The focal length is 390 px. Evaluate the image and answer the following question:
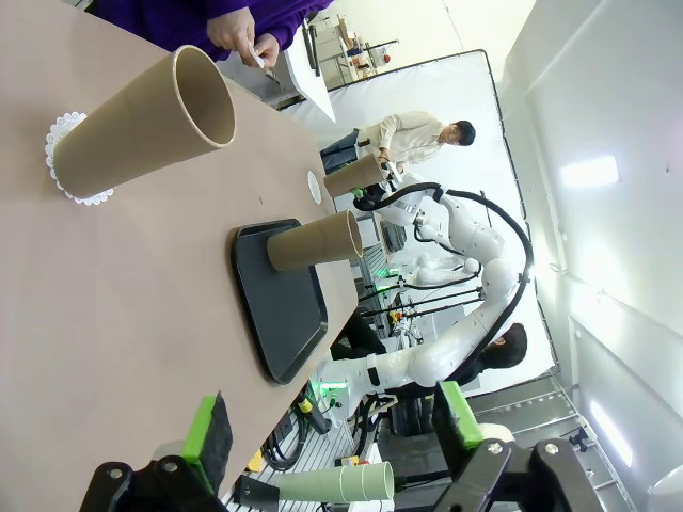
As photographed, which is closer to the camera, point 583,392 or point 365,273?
point 365,273

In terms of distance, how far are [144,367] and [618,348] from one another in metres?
3.389

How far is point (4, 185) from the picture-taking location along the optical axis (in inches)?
8.43

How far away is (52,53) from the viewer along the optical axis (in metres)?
0.262

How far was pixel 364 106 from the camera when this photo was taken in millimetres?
3304

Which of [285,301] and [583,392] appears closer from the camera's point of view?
[285,301]

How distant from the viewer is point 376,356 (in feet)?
3.628

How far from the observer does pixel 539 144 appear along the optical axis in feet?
11.695

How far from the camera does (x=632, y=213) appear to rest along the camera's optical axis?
2211 mm

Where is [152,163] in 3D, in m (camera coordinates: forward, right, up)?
(0.267, -0.140, 0.077)

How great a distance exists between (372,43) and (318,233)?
3895 millimetres

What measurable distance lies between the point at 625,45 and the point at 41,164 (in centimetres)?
304.1

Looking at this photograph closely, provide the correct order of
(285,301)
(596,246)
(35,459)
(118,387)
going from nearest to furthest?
(35,459), (118,387), (285,301), (596,246)

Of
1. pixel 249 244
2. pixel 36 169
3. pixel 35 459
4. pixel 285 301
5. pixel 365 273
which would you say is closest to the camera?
pixel 35 459

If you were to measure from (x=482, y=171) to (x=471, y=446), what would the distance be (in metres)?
3.602

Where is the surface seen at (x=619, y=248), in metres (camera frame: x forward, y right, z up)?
(2.445, 2.216, 0.127)

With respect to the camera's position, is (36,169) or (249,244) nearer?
(36,169)

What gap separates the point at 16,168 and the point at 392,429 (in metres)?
3.229

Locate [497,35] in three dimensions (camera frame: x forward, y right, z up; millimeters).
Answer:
(3520, 1813, 2545)

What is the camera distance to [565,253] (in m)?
3.406

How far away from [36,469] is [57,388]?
6.8 centimetres

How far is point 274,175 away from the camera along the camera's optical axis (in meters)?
0.817

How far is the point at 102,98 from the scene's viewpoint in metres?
0.337
